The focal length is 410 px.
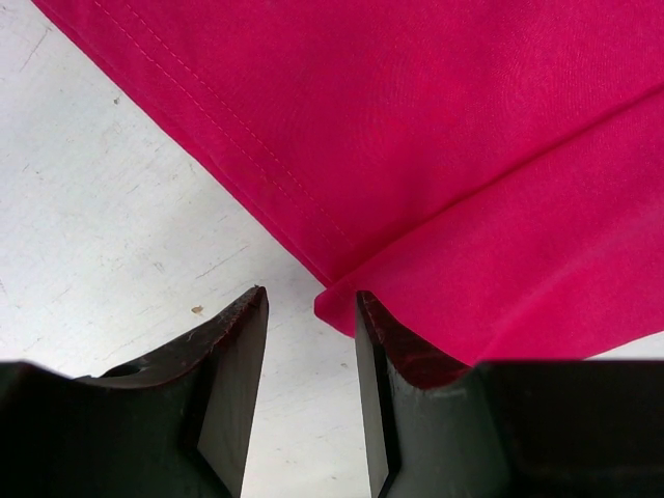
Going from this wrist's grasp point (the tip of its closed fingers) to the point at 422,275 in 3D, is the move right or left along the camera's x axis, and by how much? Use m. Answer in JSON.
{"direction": "right", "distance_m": 0.045}

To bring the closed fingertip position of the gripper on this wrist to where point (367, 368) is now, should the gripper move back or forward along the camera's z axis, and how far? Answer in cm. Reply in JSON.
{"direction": "back", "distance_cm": 5.0}

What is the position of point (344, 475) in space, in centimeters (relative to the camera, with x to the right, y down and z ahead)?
(1.4, 15.3, 27.8)

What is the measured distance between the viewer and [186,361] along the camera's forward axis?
0.273 feet

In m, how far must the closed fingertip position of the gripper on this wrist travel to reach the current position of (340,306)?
0.03

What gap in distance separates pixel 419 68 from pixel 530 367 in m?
0.12

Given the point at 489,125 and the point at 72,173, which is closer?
the point at 489,125

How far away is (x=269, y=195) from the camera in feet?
0.53

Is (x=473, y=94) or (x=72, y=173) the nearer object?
(x=473, y=94)

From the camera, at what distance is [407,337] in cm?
9.7

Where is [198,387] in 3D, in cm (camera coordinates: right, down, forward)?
(-2.3, 2.4, 7.4)

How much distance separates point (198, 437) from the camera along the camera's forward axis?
73mm

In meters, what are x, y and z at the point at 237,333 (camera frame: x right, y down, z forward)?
(-0.022, 0.020, 0.103)

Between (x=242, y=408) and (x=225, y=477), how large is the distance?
0.063ft

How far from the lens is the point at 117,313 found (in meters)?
0.21

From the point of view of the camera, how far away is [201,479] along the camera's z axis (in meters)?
0.08

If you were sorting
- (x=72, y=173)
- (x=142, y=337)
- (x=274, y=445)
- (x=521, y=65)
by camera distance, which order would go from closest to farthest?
(x=521, y=65) → (x=72, y=173) → (x=142, y=337) → (x=274, y=445)

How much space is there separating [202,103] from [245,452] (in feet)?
0.38

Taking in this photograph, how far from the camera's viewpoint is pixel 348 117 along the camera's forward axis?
0.456 ft

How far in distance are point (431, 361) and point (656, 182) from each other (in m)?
0.11

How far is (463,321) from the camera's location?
0.18 meters

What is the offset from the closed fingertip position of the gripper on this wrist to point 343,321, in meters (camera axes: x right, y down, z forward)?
(0.014, 0.012, 0.026)

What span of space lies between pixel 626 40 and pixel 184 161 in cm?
14.9

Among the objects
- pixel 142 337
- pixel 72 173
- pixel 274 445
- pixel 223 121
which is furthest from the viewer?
pixel 274 445

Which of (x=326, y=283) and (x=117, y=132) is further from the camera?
(x=326, y=283)

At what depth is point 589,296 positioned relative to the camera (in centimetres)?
16.3

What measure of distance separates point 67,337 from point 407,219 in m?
0.20
